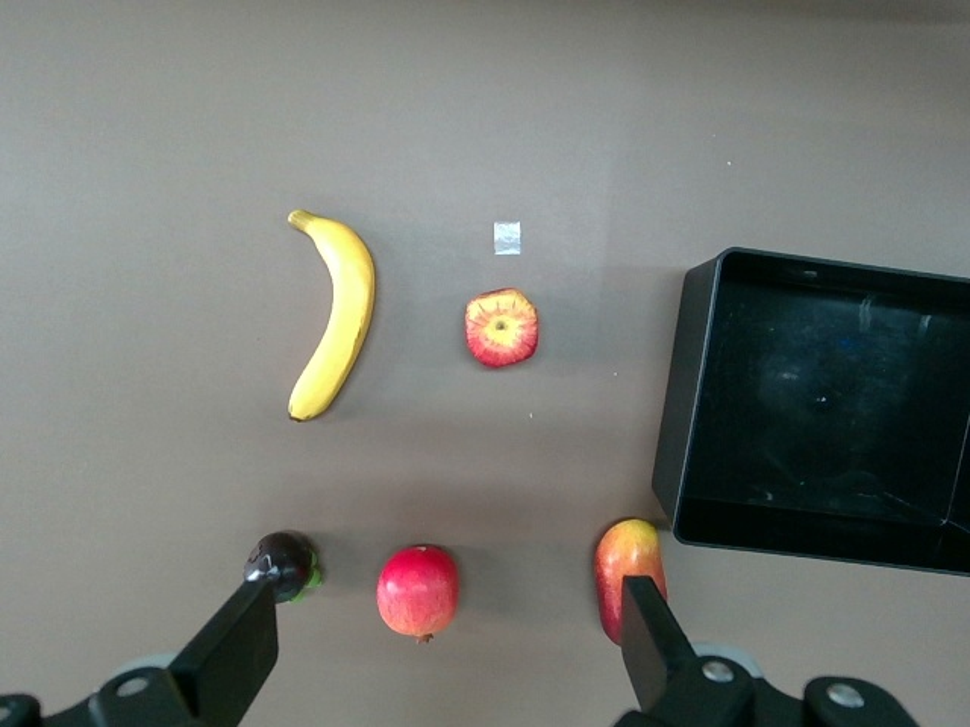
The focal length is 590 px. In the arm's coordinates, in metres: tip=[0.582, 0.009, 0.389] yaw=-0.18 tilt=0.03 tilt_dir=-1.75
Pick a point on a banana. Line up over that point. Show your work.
Banana: pixel (344, 253)
Going straight down, the gripper lands at: (479, 385)
Error right in the picture ≈ -0.115 m
Error up in the picture ≈ 0.123 m
Picture right, in the arm's axes = (cos(yaw), sin(yaw)) = (cos(-0.18), sin(-0.18)) = (0.984, -0.179)
Picture up, in the arm's axes = (-sin(yaw), cos(yaw)) = (0.179, 0.984)
Move = error right × picture right + error up × picture up = -0.115 × (0.984, -0.179) + 0.123 × (0.179, 0.984) = (-0.091, 0.142) m
New position = tip + move = (0.582, 0.009) + (-0.091, 0.142) = (0.491, 0.151) m
Length of the move = √((-0.091)² + 0.142²) = 0.169 m
Already lined up (within 0.02 m)? 0.169 ≥ 0.02, so no
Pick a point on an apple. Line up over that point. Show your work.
Apple: pixel (500, 317)
Going straight down, the gripper lands at: (479, 385)
Error right in the picture ≈ 0.021 m
Error up in the picture ≈ 0.066 m
Picture right, in the arm's axes = (cos(yaw), sin(yaw)) = (cos(-0.18), sin(-0.18)) = (0.984, -0.179)
Picture up, in the arm's axes = (-sin(yaw), cos(yaw)) = (0.179, 0.984)
Move = error right × picture right + error up × picture up = 0.021 × (0.984, -0.179) + 0.066 × (0.179, 0.984) = (0.032, 0.061) m
New position = tip + move = (0.582, 0.009) + (0.032, 0.061) = (0.614, 0.070) m
Length of the move = √(0.032² + 0.061²) = 0.069 m
Already lined up (within 0.02 m)? 0.069 ≥ 0.02, so no
